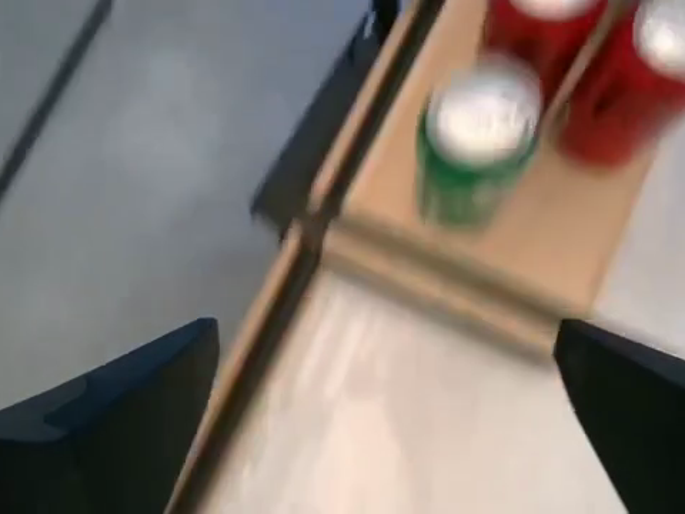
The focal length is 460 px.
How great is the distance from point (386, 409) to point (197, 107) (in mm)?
1274

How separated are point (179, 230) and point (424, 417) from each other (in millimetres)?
1118

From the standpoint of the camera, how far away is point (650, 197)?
0.37m

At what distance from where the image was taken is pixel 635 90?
0.805 ft

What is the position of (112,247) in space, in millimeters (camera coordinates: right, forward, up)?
(-673, 1336, 27)

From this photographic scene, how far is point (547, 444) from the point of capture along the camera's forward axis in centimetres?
34.1

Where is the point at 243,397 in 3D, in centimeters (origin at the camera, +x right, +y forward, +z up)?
(-7.8, 36.2, -11.1)

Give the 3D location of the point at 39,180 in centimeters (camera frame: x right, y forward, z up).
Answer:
(-94.4, 141.7, 23.7)

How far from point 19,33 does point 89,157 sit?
0.53 m

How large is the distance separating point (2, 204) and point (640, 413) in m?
1.75

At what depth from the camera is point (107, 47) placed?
1.49m

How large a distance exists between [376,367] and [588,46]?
0.849 feet

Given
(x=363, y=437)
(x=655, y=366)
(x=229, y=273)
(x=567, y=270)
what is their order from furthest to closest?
(x=229, y=273) → (x=363, y=437) → (x=567, y=270) → (x=655, y=366)

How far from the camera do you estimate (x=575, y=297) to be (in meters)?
0.32

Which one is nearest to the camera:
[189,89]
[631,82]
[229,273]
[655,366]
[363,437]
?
[655,366]

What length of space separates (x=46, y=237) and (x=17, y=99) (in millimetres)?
476

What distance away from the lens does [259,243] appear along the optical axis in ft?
4.24

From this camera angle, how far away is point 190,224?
51.96 inches

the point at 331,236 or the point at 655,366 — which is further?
the point at 331,236

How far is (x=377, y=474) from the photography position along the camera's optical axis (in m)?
0.35

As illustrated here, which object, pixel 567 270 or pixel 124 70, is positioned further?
pixel 124 70

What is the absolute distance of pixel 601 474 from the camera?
1.089 feet

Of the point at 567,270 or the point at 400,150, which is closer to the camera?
the point at 567,270
